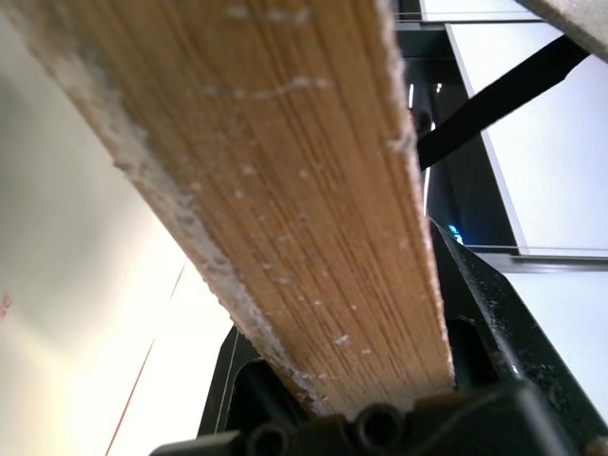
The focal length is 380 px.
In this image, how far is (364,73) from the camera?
0.045 meters

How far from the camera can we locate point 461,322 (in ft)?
0.210

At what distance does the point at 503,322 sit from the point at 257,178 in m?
0.048

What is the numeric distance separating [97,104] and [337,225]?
3.6 cm

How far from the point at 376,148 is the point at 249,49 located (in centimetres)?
2.0

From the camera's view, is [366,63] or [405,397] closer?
[366,63]

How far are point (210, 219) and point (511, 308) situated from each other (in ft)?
0.180

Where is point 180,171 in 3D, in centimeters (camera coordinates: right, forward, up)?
(-1.7, 5.3, 0.8)

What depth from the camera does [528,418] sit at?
0.168 ft

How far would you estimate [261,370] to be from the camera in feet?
0.231

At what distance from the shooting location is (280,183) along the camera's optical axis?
52 mm

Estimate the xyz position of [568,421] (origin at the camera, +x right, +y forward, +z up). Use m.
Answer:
(0.046, 0.064, -0.033)

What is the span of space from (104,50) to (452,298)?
6.5 centimetres

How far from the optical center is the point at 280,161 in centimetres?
5.0

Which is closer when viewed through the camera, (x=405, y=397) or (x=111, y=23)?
(x=111, y=23)

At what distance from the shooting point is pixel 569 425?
0.207 ft

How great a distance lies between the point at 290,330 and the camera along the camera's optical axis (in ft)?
0.206

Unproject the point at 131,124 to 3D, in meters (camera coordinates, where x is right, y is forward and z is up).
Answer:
(-0.022, 0.049, 0.014)

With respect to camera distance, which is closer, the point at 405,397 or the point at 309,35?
the point at 309,35

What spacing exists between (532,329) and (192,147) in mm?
64

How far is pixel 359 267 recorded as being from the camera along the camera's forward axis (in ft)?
0.198
